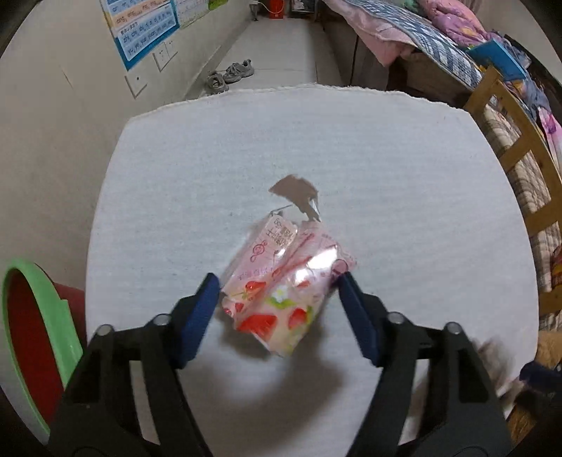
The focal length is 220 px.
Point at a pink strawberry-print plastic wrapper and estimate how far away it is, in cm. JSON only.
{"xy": [276, 307], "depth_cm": 9.8}
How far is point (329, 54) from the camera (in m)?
1.09
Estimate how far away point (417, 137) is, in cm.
19.3
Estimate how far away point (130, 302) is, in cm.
12.7
